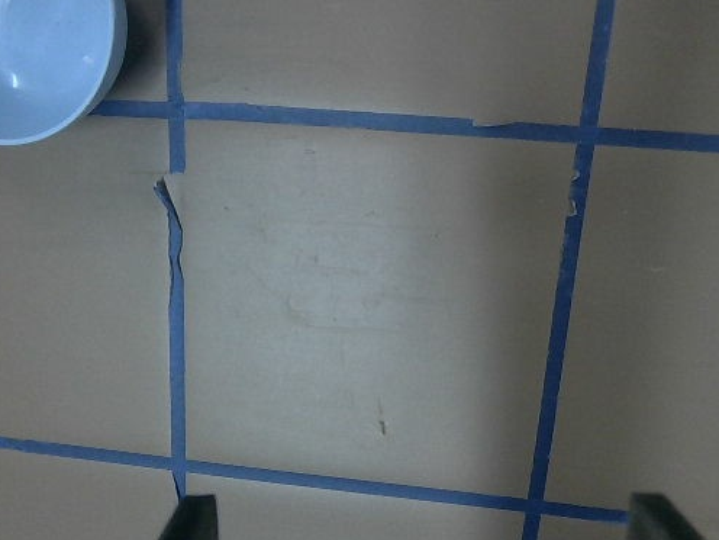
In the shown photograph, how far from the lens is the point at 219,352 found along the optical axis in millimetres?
438

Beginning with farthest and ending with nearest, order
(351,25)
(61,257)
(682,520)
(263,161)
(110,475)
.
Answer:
(110,475) → (61,257) → (263,161) → (351,25) → (682,520)

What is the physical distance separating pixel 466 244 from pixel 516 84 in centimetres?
9.5

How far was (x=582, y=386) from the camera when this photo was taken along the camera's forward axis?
0.41 meters

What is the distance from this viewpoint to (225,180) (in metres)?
0.41

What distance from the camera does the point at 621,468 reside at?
0.42 meters

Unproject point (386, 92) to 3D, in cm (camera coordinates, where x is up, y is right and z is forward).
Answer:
(10.2, 1.5, 38.5)

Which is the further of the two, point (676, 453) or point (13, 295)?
point (13, 295)

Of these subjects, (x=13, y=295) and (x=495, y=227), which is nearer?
(x=495, y=227)

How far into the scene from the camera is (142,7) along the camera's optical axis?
1.280 feet

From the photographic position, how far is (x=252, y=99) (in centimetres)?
39.6

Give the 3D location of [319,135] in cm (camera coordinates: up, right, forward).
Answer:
(7.9, -2.3, 39.6)

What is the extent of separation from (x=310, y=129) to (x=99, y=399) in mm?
234

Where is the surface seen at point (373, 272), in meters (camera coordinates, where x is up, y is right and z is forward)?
(-0.001, 0.008, 0.412)

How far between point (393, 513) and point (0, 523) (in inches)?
11.38

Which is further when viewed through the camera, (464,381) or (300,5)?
(464,381)

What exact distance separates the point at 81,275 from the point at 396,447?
233 millimetres

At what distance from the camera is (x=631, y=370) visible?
0.41 meters

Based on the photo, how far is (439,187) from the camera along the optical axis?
0.40 meters

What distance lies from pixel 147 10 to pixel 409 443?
0.31m

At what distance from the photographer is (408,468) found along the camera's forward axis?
17.41 inches

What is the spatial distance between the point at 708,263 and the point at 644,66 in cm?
11.9

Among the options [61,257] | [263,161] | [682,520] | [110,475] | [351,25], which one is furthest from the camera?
[110,475]
